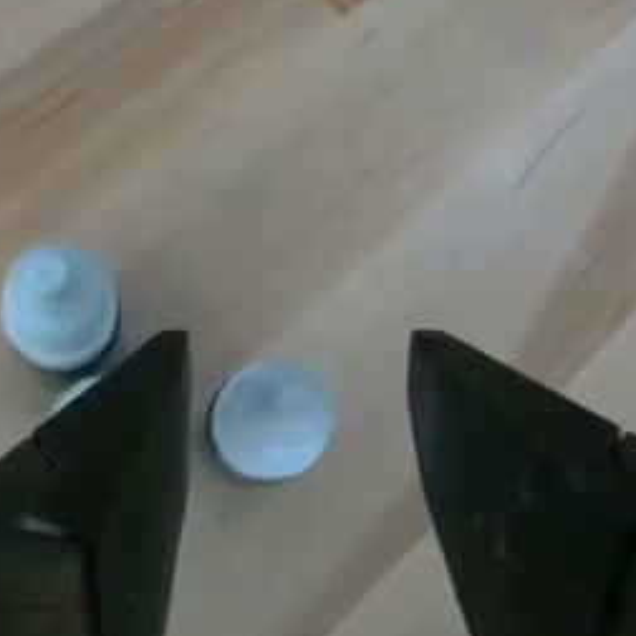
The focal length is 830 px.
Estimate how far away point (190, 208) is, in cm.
16.8
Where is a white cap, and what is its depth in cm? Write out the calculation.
Position in the image: (59, 301)
Edge pixels: (1, 307), (117, 307)
Span in the image = 117 − 1 = 116 px
Actual span ≈ 1.7 cm
Distance = focal length × actual span / span in the image = 830 × 1.7 / 116 = 12.2 cm
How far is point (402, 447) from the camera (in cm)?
15.7
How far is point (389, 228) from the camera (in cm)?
17.2
